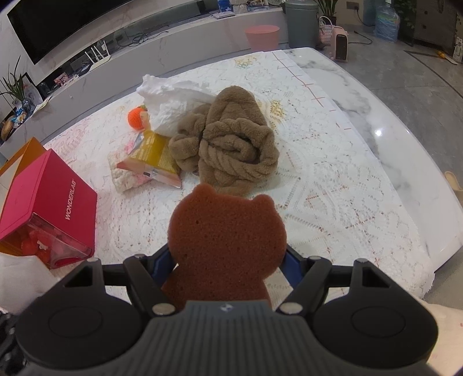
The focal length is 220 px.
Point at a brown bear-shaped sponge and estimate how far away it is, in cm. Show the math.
Location: (226, 237)
Edge pixels: (167, 244), (283, 255)
Size in pixels = sqrt((283 - 167)^2 + (255 - 244)^2) = 117 px
Actual size: about 5.8 cm
Distance from the camera = focal length * actual size / size in pixels = 220 * 5.8 / 117 = 10.9 cm
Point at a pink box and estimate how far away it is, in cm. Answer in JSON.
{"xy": [49, 197], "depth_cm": 19.1}
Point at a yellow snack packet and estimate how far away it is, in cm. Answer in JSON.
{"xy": [153, 162], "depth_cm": 25.5}
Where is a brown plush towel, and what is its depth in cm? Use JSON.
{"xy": [231, 142], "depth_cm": 22.0}
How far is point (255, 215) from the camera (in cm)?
10.6
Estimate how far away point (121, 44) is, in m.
1.26
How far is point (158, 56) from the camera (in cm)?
126.4
